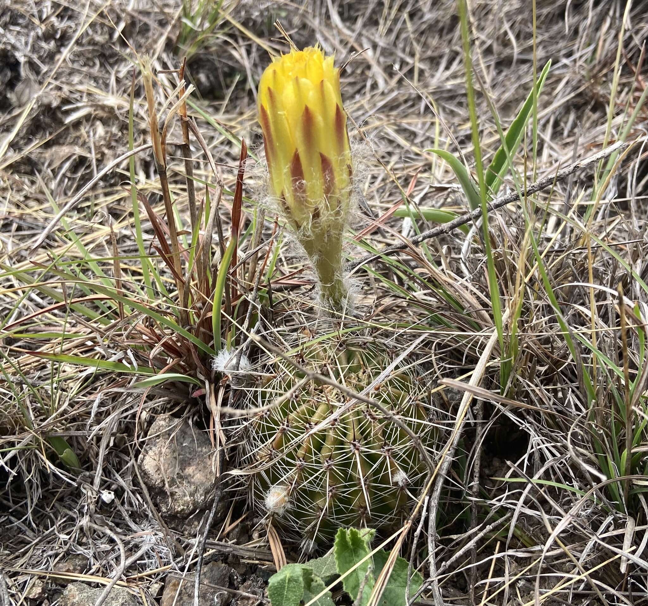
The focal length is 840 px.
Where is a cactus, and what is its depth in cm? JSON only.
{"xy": [317, 420], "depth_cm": 24.6}
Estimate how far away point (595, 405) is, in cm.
25.1
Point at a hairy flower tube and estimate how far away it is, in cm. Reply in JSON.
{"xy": [308, 158], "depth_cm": 21.8}
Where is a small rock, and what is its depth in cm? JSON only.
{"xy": [177, 466], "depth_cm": 27.2}
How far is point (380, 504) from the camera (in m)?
0.249
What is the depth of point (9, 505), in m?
0.281
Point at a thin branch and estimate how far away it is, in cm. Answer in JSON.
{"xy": [490, 207], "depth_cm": 27.7}
